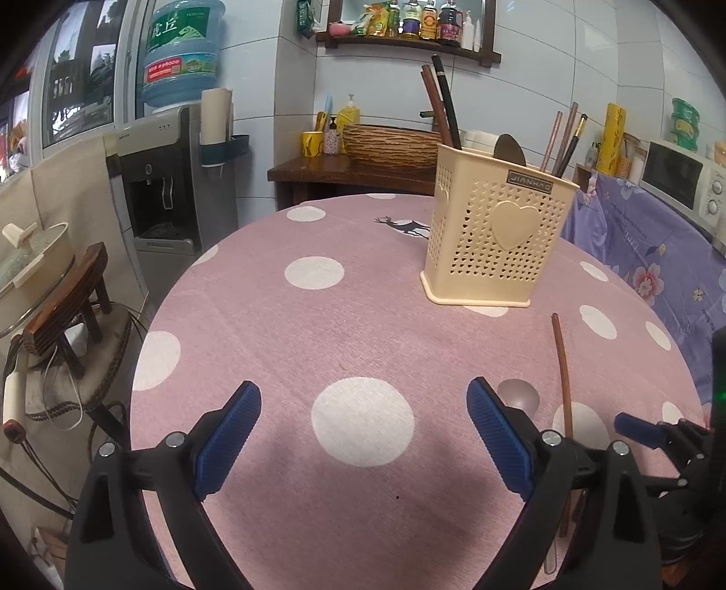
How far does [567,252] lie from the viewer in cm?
45.3

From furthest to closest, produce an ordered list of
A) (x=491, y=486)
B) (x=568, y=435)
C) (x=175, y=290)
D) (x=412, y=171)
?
(x=412, y=171) > (x=175, y=290) > (x=568, y=435) > (x=491, y=486)

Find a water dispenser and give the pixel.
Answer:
(168, 182)

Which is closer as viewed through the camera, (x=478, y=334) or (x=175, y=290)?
(x=478, y=334)

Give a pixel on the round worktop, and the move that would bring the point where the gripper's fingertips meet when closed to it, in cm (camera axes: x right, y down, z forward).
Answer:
[291, 327], offset (-6.5, -1.4, 11.2)

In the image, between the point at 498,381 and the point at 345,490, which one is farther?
the point at 498,381

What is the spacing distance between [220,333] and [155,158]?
0.726 metres

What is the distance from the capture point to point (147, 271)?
80.6cm

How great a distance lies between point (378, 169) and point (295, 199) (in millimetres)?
287

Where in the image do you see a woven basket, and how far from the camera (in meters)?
(390, 145), 0.728 meters

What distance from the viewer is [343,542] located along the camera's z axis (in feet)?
0.359

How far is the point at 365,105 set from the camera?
0.983 m

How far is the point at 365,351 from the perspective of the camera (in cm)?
22.7

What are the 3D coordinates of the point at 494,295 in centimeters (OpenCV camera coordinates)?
(14.4, -1.0, 28.2)

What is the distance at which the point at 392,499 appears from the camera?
13.3cm

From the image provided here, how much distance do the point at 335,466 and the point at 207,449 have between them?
10.5 centimetres

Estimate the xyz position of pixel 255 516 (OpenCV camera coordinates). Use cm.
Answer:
(-6.2, 12.0, 11.5)

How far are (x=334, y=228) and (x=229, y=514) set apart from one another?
389 millimetres

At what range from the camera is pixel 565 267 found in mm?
396

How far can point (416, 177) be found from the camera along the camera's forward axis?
2.530 feet
